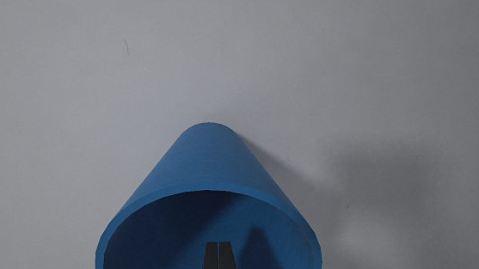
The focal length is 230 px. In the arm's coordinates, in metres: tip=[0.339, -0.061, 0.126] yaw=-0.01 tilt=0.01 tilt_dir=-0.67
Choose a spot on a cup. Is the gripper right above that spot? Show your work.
Cup: pixel (181, 227)
Spot straight below the gripper: (214, 162)
Error right in the image ≈ -0.022 m
Error up in the image ≈ -0.023 m
Image right, in the arm's axes = (cos(yaw), sin(yaw)) = (cos(-0.01), sin(-0.01)) = (1.000, -0.010)
Image up, in the arm's axes = (-sin(yaw), cos(yaw)) = (0.010, 1.000)
Move = error right · image right + error up · image up = -0.022 · (1.000, -0.010) + (-0.023) · (0.010, 1.000) = (-0.022, -0.023) m
Goal = tip + move = (0.339, -0.061) + (-0.022, -0.023) = (0.317, -0.084) m
Length of the move = √((-0.022)² + (-0.023)²) = 0.032 m
Lined up (within 0.02 m)? 0.032 ≥ 0.02, so no
